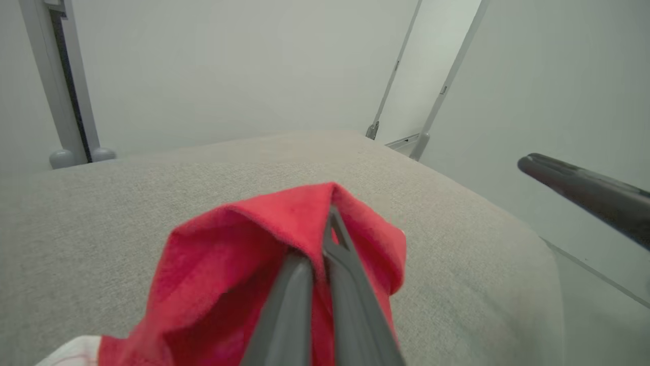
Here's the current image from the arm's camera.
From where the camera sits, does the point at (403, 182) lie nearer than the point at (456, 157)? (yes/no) yes
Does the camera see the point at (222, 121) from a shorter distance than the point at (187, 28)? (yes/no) no
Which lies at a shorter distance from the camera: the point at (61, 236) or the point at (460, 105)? the point at (61, 236)
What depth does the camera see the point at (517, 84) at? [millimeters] 793 millimeters
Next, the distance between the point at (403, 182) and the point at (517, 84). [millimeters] 723 millimeters
